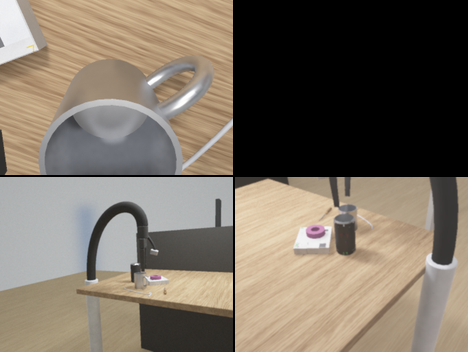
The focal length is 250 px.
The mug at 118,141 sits 8.0 inches from the camera.
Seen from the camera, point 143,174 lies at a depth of 6.1 inches.
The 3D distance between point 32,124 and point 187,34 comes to 5.7 inches.
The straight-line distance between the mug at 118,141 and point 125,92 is 3.6 inches.
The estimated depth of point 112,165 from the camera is 6.9 inches.
